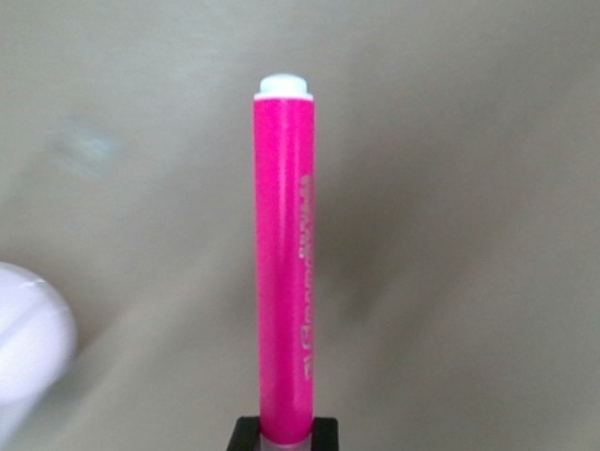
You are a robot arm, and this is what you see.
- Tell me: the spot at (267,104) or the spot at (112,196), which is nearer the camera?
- the spot at (267,104)
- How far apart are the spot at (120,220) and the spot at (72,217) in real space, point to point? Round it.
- 2 centimetres
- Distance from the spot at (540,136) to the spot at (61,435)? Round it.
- 29 centimetres
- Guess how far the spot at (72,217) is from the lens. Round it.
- 25 centimetres
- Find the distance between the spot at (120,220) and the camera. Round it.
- 25 centimetres
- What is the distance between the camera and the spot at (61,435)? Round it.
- 28 centimetres
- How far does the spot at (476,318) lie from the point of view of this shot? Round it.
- 28 centimetres
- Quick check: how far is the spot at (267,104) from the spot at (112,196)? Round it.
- 15 centimetres
